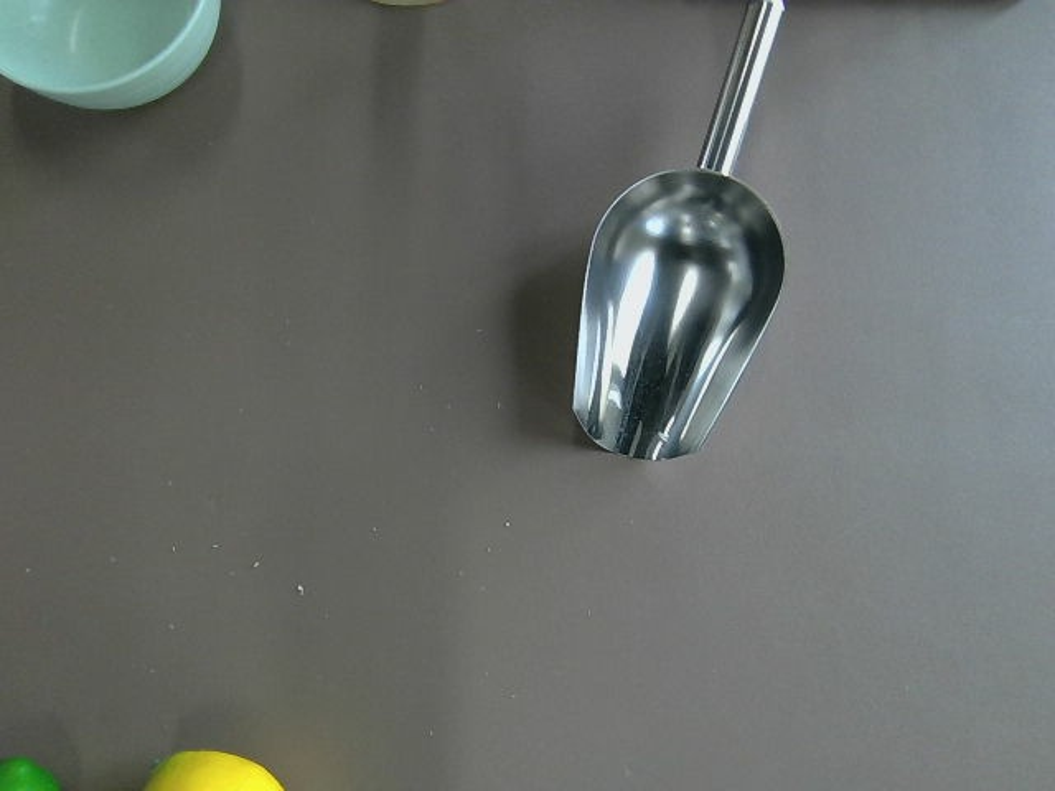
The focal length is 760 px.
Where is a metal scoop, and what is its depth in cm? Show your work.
Location: (686, 254)
Edges: (605, 214), (781, 239)
Size in the image = √((781 − 605)² + (239 − 214)²) = 178 px
True size ≈ 8.7 cm
Distance from the camera = focal length × true size / size in the image = 760 × 8.7 / 178 = 37.1 cm
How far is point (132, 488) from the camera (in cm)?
40.8
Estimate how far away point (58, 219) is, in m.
0.431
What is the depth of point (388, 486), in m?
0.406
